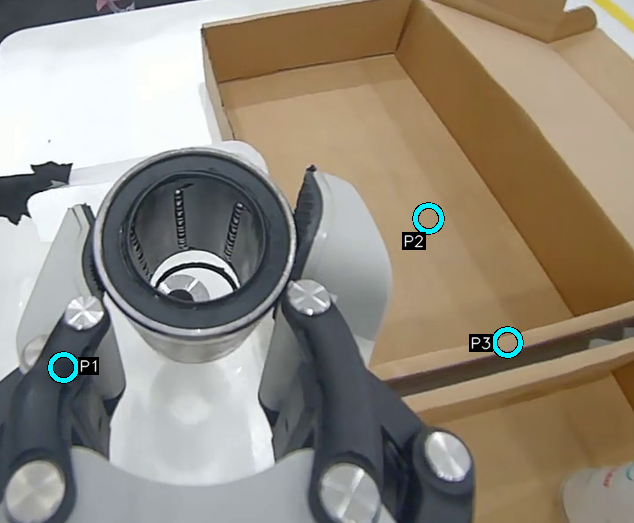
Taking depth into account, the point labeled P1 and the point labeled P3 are 22.8 centimetres apart.
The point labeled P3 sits 24.9 centimetres from the camera.
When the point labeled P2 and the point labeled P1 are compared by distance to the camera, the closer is the point labeled P1.
